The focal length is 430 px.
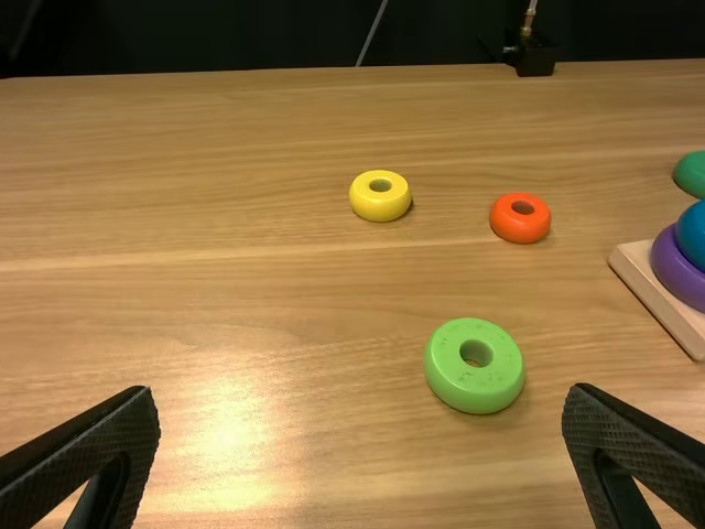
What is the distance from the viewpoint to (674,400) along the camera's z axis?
0.226 m

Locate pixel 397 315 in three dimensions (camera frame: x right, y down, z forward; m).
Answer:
(0.025, 0.033, 0.268)

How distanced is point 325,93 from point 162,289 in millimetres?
325

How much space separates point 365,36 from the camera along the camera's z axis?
55.4 cm

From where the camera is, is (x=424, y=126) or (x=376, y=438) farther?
(x=424, y=126)

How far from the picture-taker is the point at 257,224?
332 mm

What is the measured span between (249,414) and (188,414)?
0.103 ft

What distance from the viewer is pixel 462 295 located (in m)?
0.279

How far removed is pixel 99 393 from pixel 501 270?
0.255m

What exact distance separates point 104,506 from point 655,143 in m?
0.514

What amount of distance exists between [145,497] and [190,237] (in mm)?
182

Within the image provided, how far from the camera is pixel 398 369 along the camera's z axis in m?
0.240

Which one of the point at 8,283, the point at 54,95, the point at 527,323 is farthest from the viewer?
the point at 54,95

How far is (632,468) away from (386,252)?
25.0 centimetres

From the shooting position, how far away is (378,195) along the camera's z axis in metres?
0.324

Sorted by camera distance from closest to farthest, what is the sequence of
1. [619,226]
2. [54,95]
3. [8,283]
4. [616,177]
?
[8,283]
[619,226]
[616,177]
[54,95]

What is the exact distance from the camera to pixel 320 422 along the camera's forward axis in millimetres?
218

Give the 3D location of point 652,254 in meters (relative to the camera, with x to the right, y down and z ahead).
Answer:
(0.186, -0.005, 0.267)

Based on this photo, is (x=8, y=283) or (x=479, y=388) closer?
(x=479, y=388)

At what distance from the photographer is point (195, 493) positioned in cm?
19.4

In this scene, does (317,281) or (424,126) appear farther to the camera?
(424,126)

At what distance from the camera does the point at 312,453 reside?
0.207 meters

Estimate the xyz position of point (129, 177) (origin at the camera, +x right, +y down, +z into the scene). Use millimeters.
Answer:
(-201, -75, 379)
